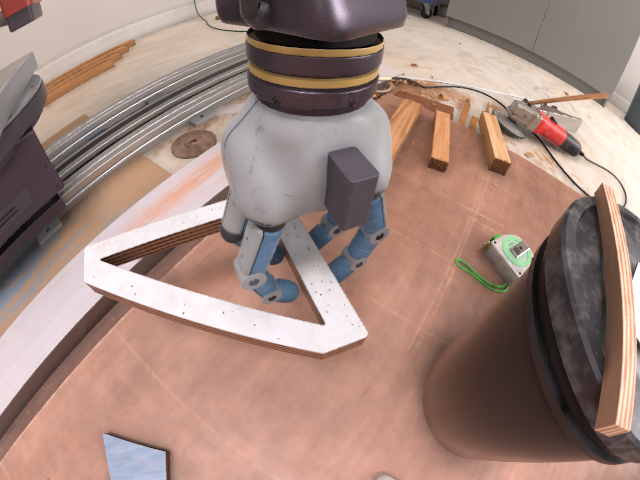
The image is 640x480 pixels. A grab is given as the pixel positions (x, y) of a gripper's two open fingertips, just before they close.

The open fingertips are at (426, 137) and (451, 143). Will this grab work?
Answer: Yes

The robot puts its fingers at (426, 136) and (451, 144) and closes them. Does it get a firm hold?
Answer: Yes

